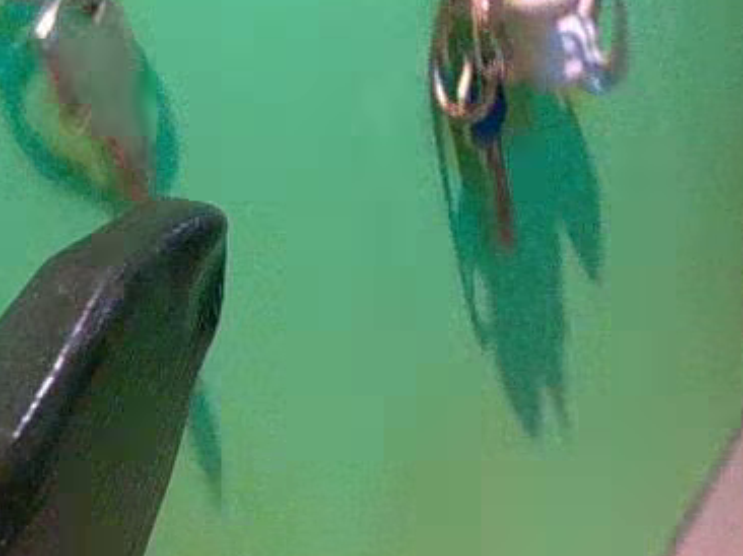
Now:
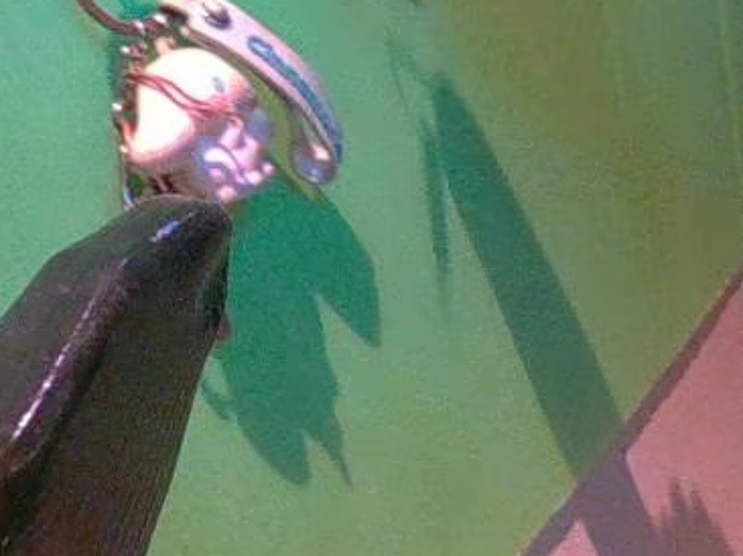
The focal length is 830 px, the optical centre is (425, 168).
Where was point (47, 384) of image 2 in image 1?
on the gripper
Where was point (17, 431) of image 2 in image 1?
on the gripper
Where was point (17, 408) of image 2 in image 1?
on the gripper
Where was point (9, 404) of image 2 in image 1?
on the gripper
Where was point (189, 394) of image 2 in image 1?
on the gripper
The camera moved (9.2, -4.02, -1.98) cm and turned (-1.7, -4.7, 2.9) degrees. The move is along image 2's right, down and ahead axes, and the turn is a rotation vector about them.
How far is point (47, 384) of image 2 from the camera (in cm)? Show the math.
In image 1: it moves with the camera, so can't triangulate
Depth ≈ 6.2 cm
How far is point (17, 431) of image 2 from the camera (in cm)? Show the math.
In image 1: it moves with the camera, so can't triangulate
Depth ≈ 5.9 cm
